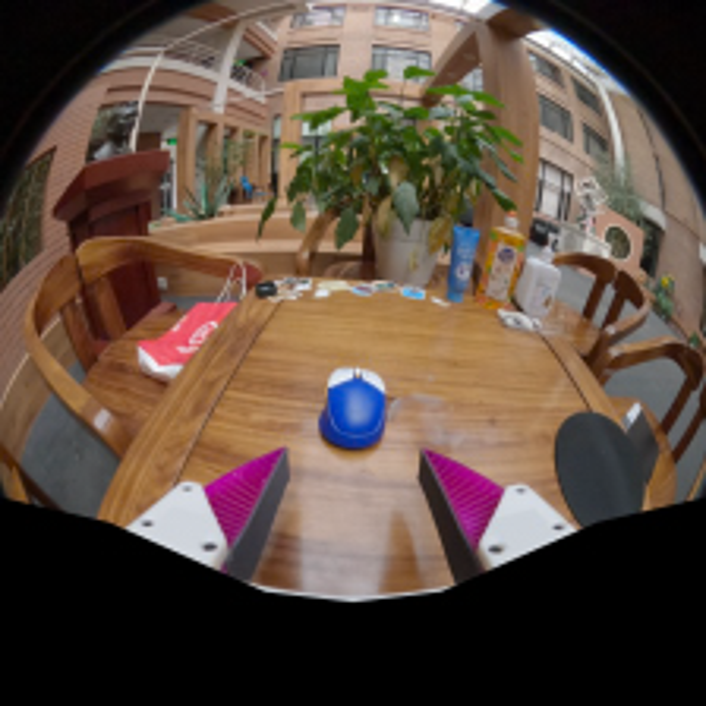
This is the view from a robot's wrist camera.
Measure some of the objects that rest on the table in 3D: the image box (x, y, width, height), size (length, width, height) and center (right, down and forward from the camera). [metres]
- blue computer mouse: [318, 369, 67, 82], [0.083, 0.060, 0.039], [-0.002, 0.054, 0.270] m

